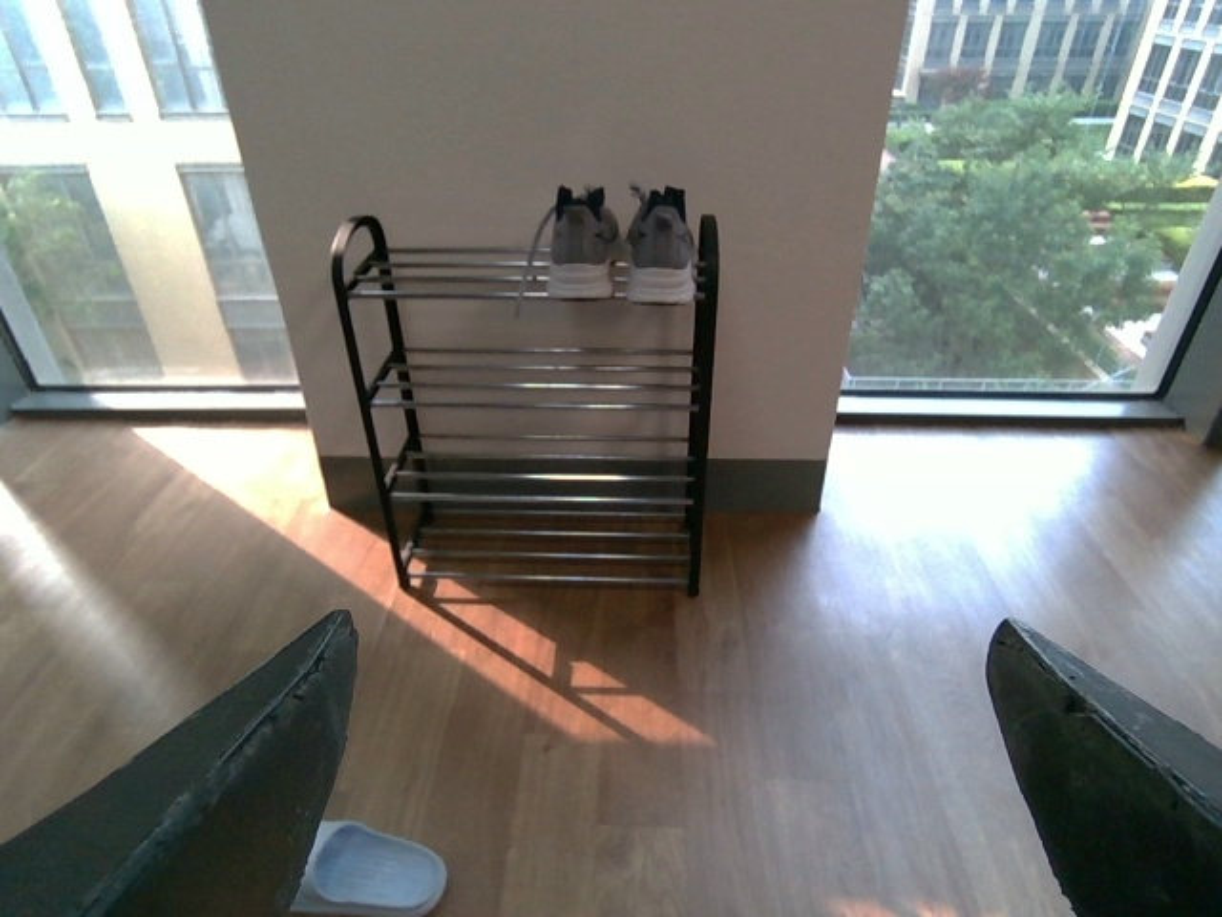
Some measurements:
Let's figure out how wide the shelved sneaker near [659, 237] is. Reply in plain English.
The real width of the shelved sneaker near [659, 237] is roughly 7.6 centimetres.

